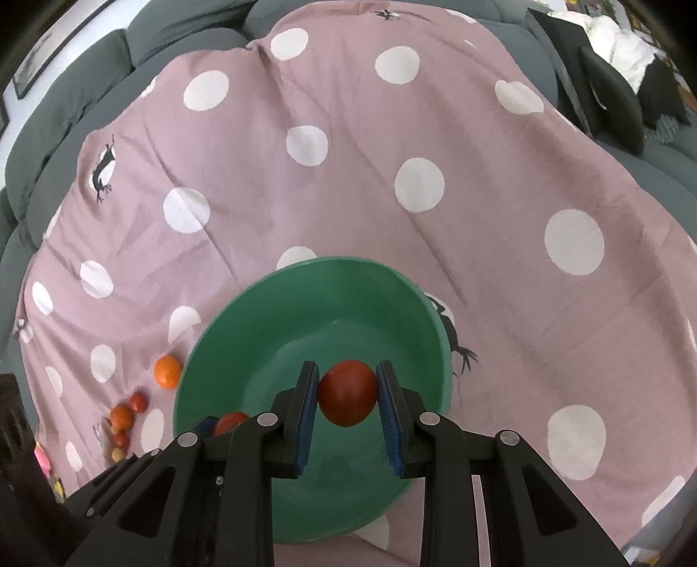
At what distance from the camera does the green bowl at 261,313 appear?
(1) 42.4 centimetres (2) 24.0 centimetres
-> 2
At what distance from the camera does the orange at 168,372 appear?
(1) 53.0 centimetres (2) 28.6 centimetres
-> 2
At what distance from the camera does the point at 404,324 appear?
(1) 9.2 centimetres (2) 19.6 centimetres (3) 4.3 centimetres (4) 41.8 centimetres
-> 2
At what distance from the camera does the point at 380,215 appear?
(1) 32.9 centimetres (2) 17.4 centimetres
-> 1
